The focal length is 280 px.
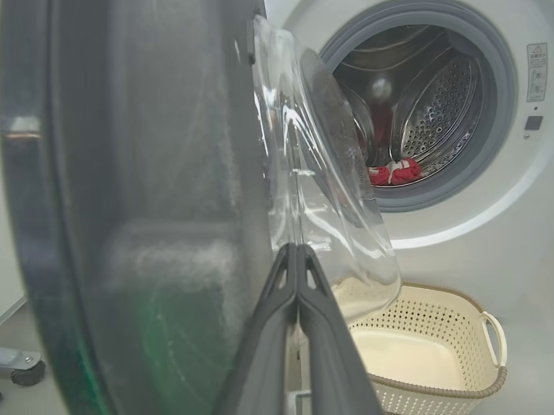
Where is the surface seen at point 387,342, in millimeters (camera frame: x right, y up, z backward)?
(238, -294, -573)

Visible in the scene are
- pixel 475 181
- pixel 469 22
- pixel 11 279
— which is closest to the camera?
pixel 469 22

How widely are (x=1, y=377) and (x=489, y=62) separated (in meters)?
1.094

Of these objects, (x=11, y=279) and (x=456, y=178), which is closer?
(x=456, y=178)

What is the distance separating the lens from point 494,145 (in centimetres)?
41.6

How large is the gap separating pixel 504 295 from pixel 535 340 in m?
0.135

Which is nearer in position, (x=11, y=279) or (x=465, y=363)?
(x=465, y=363)

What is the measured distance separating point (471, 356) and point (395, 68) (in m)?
0.639

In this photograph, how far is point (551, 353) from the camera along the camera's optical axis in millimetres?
508

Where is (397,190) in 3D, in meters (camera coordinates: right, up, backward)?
(0.225, 0.030, -0.516)

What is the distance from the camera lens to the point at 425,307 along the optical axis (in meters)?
0.546

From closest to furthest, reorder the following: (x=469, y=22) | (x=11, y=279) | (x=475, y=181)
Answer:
(x=469, y=22)
(x=475, y=181)
(x=11, y=279)

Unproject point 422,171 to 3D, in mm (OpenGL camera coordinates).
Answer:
(281, 68, -529)

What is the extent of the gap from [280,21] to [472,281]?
57.5 cm

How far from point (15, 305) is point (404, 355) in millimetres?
965

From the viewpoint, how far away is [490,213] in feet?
1.506

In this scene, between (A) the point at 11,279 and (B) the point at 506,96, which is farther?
(A) the point at 11,279

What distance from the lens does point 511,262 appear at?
1.615ft

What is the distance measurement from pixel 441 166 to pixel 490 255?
192 millimetres

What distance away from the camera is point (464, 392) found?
35.8 cm

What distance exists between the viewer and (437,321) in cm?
54.6

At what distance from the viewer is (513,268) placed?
0.498 meters

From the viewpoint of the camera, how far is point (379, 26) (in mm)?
374
